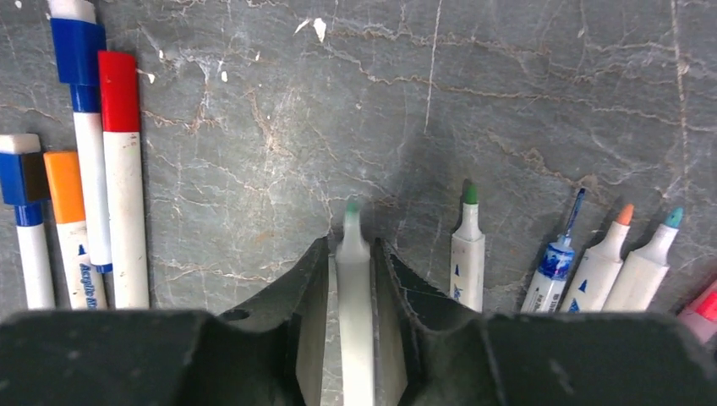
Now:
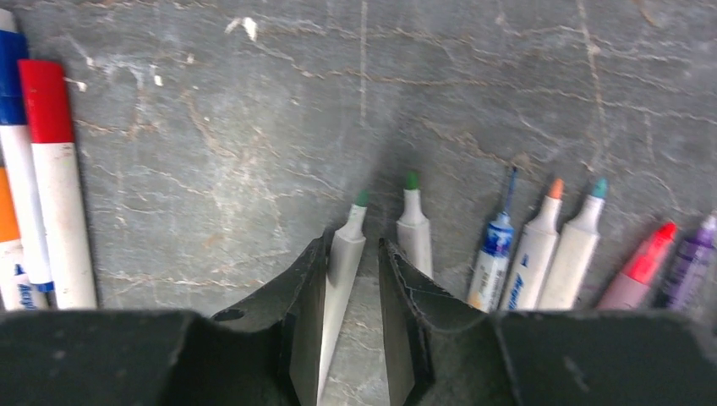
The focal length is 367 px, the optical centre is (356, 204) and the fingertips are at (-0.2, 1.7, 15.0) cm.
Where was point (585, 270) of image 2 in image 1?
[649, 301]
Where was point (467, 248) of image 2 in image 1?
[522, 267]
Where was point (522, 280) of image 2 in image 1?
[579, 306]
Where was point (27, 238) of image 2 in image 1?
[90, 220]
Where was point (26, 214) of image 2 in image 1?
[92, 198]
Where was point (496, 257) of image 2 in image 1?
[554, 280]
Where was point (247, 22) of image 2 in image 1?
[317, 23]
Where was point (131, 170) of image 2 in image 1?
[191, 162]
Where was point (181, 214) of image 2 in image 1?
[235, 209]
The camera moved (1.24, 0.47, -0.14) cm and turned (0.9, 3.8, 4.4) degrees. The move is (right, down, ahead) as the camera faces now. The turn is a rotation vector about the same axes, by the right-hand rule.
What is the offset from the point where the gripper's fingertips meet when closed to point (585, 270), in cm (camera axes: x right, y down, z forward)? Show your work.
Same point in image 1: (649, 301)
Lens distortion: small
With the camera's turn undone = (649, 301) rotated by (-0.9, -3.8, -4.4) degrees = (618, 281)
Shift in x = 618 - 585 = 33 px
Pixels from centre = 618 - 356 = 262 px
Depth = (focal length * move right - pixels from centre * move ahead) / shift = (367 * 1.24 - 262 * (-0.14)) / 33 = (455.08 - (-36.68)) / 33 = 491.76 / 33 = 14.9 cm
Right of the camera = (x - centre x) * depth / focal length = (585 - 356) * 14.9 / 367 = 9.3 cm
Down from the camera = (y - centre y) * depth / focal length = (270 - 204) * 14.9 / 367 = 2.7 cm
Offset = (right, down, depth) - fingertips = (9.3, 2.7, 14.9) - (-0.2, 1.7, 15.0) = (9.5, 1.0, -0.1) cm
Between the fingers? no
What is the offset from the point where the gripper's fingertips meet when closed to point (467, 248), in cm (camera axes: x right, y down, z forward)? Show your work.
Same point in image 1: (522, 267)
Lens distortion: small
With the camera's turn undone = (522, 267) rotated by (-0.9, -3.8, -4.4) degrees = (498, 259)
Shift in x = 498 - 467 = 31 px
Pixels from centre = 498 - 356 = 142 px
Depth = (focal length * move right - pixels from centre * move ahead) / shift = (367 * 1.24 - 142 * (-0.14)) / 31 = (455.08 - (-19.88)) / 31 = 474.96 / 31 = 15.3 cm
Right of the camera = (x - centre x) * depth / focal length = (467 - 356) * 15.3 / 367 = 4.6 cm
Down from the camera = (y - centre y) * depth / focal length = (248 - 204) * 15.3 / 367 = 1.8 cm
Offset = (right, down, depth) - fingertips = (4.6, 1.8, 15.3) - (-0.2, 1.7, 15.0) = (4.8, 0.1, 0.3) cm
Between the fingers? maybe
